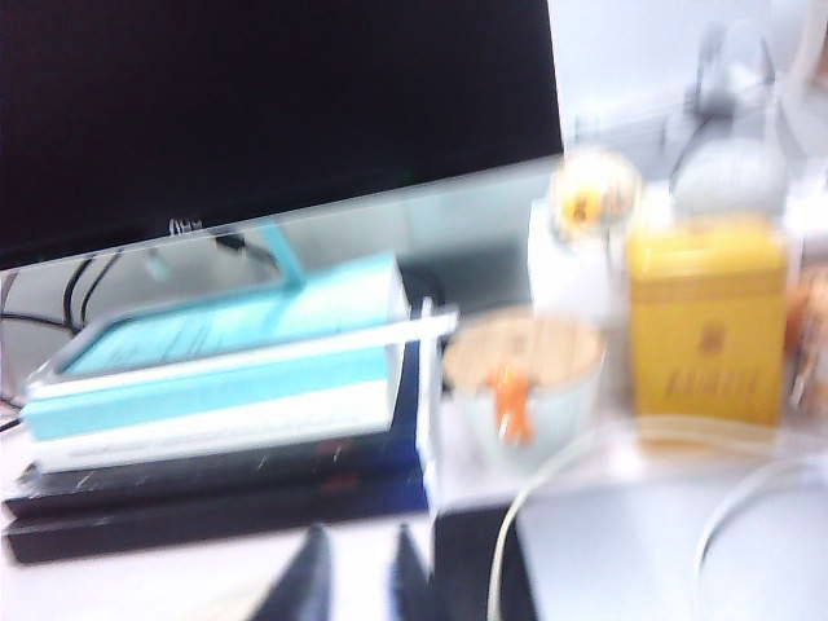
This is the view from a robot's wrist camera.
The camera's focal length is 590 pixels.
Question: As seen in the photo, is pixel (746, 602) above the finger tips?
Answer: No.

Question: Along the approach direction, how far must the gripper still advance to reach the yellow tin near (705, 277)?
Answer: Approximately 23.4cm.

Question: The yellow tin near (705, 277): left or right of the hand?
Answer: Hmm, right.

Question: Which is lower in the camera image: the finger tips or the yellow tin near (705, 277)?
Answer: The finger tips are lower in the camera image.

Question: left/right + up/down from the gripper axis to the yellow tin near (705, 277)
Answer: The gripper should go 16.4cm to the right and 7.7cm down.

